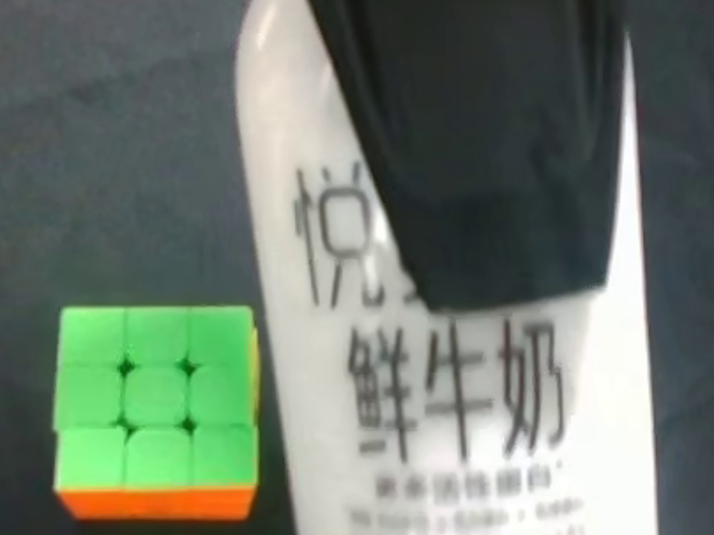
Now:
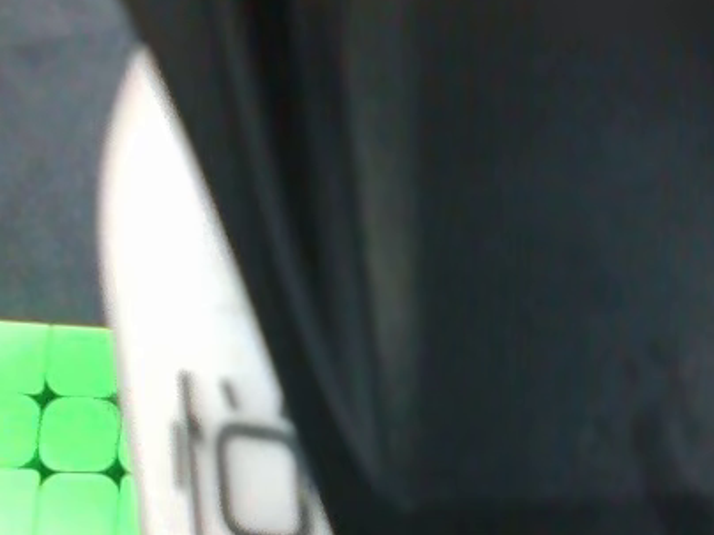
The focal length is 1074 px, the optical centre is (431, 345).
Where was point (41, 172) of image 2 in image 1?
[99, 193]
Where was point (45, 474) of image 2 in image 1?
[129, 430]
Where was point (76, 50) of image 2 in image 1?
[121, 89]
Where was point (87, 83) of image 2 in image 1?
[132, 117]
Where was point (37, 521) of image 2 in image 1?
[126, 468]
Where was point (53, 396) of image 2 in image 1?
[132, 366]
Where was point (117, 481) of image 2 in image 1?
[190, 433]
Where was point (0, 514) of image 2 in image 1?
[96, 465]
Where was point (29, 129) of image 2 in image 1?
[86, 158]
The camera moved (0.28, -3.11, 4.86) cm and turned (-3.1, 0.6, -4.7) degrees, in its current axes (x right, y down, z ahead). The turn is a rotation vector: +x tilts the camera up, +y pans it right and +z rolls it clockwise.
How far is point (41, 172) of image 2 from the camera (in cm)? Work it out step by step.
Match in image 1: (99, 193)
Lens distortion: small
Corrected for the turn = (99, 193) rotated by (3.1, -0.6, 4.7) degrees = (99, 105)
Parallax in y = 105 - 172 = -67 px
Pixels from centre = 105 - 345 = -240 px
Depth = (focal length * move down - pixels from centre * move ahead) / parallax = (1074 * (-3.11) - (-240) * 4.86) / (-67) = (-3340.14 - (-1166.4)) / (-67) = -2173.74 / (-67) = 32.4 cm
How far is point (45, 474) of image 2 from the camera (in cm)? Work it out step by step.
Match in image 1: (129, 430)
Lens distortion: small
Corrected for the turn = (129, 430) rotated by (3.1, -0.6, 4.7) degrees = (114, 346)
Parallax in y = 346 - 474 = -128 px
Pixels from centre = 346 - 345 = 1 px
Depth = (focal length * move down - pixels from centre * move ahead) / parallax = (1074 * (-3.11) - 1 * 4.86) / (-128) = (-3340.14 - 4.86) / (-128) = -3345 / (-128) = 26.1 cm
